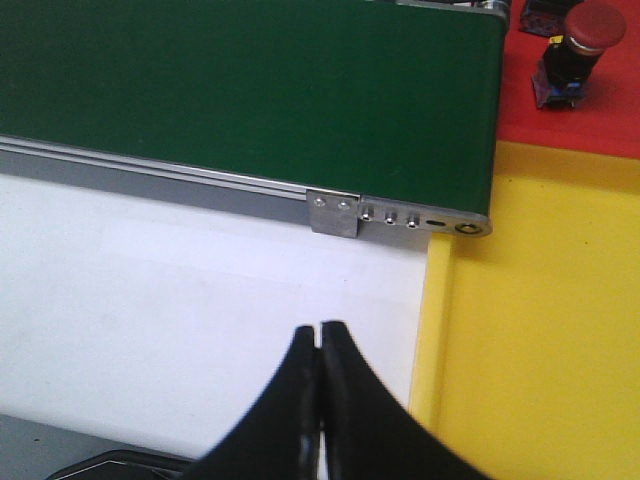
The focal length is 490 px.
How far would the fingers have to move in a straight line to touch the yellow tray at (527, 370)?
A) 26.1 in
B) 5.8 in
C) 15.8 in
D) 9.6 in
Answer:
D)
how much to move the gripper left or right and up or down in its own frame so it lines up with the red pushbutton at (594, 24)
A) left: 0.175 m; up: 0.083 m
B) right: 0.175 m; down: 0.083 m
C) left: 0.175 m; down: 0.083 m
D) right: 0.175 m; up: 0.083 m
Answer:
D)
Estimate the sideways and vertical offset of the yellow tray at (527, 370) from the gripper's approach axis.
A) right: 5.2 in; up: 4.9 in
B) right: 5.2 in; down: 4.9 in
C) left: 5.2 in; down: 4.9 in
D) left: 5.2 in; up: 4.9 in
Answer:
B)
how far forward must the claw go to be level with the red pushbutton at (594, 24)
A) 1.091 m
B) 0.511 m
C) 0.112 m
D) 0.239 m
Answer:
D)
